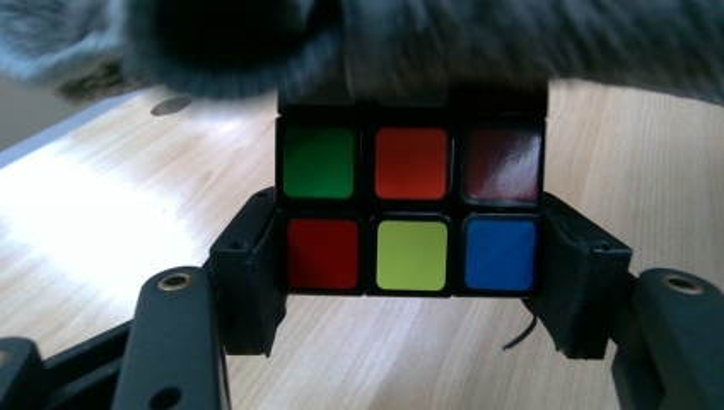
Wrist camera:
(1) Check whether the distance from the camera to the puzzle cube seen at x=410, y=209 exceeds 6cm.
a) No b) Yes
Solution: b
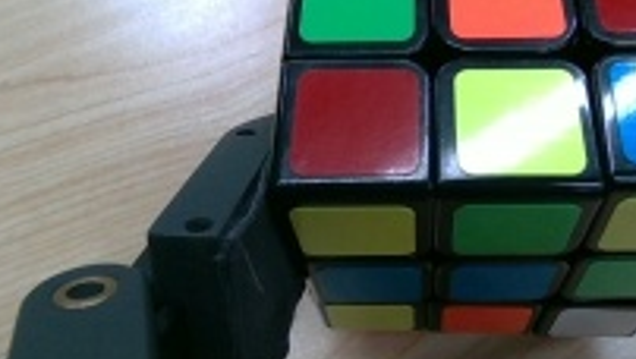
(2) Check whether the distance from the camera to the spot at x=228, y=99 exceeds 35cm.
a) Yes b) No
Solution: b
